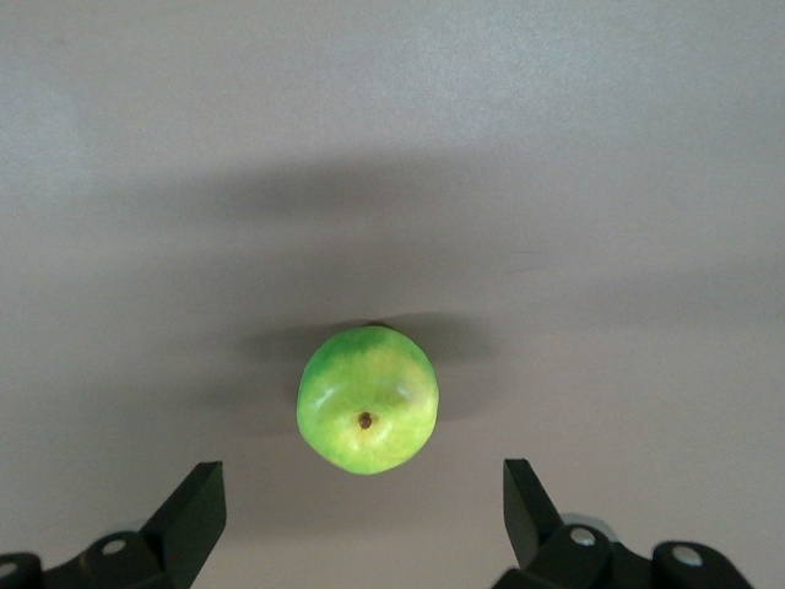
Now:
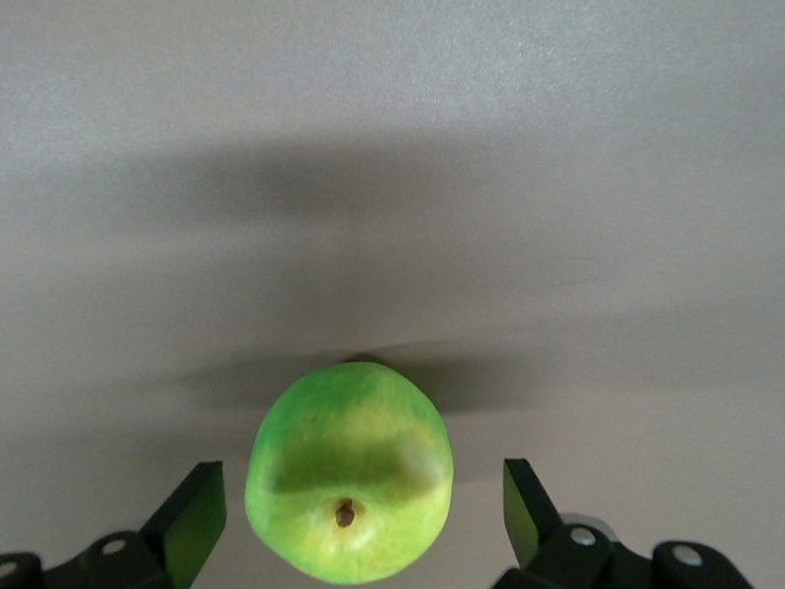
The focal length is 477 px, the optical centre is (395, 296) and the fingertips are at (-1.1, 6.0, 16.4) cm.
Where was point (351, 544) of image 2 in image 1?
[369, 441]
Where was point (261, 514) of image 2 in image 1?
[310, 420]
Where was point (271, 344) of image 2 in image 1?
[293, 316]
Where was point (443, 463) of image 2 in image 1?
[431, 388]
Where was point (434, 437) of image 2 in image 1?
[425, 372]
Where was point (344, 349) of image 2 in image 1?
[353, 317]
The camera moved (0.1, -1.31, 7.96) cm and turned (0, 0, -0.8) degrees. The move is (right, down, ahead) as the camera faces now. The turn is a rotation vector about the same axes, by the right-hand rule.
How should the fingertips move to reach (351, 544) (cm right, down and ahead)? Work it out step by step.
Same point in image 1: (369, 441)
Lens distortion: small
Without the rotation = (369, 441) rotated by (0, 0, 0.8) degrees = (367, 441)
Shift in y = 441 - 544 = -103 px
Pixels from centre = 441 - 296 = 145 px
Depth = (focal length * move down - pixels from centre * move ahead) / shift = (477 * (-1.31) - 145 * 7.96) / (-103) = (-624.87 - 1154.2) / (-103) = -1779.07 / (-103) = 17.3 cm
Right of the camera = (x - centre x) * depth / focal length = (351 - 395) * 17.3 / 477 = -1.6 cm
Down from the camera = (y - centre y) * depth / focal length = (544 - 296) * 17.3 / 477 = 9.0 cm
From the fingertips = (right, down, depth) - fingertips = (-1.6, 9.0, 17.3) - (-1.1, 6.0, 16.4) = (-0.5, 3.0, 0.9) cm
Is that point where the fingertips would close? no
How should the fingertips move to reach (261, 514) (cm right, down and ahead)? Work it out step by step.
Same point in image 1: (310, 420)
Lens distortion: small
Without the rotation = (310, 420) rotated by (0, 0, 0.8) degrees = (308, 419)
Shift in y = 419 - 514 = -95 px
Pixels from centre = 419 - 296 = 123 px
Depth = (focal length * move down - pixels from centre * move ahead) / shift = (477 * (-1.31) - 123 * 7.96) / (-95) = (-624.87 - 979.08) / (-95) = -1603.95 / (-95) = 16.9 cm
Right of the camera = (x - centre x) * depth / focal length = (261 - 395) * 16.9 / 477 = -4.7 cm
Down from the camera = (y - centre y) * depth / focal length = (514 - 296) * 16.9 / 477 = 7.7 cm
From the fingertips = (right, down, depth) - fingertips = (-4.7, 7.7, 16.9) - (-1.1, 6.0, 16.4) = (-3.6, 1.7, 0.5) cm
Is that point where the fingertips would close? maybe
